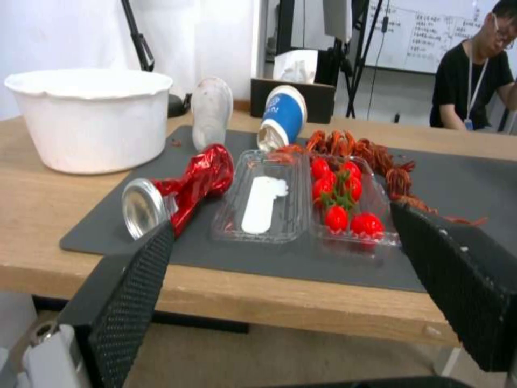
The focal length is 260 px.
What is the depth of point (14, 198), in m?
0.340
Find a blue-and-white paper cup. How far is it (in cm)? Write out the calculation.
Position in the image: (284, 119)
Endpoints: (276, 148), (292, 86)
Span in the image = √((292 − 276)² + (148 − 86)²) = 64 px
Actual span ≈ 11.8 cm
Depth = focal length × actual span / span in the image = 260 × 11.8 / 64 = 47.9 cm
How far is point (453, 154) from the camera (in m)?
0.598
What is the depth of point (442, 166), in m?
0.525
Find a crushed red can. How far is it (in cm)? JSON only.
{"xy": [151, 201], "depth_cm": 25.1}
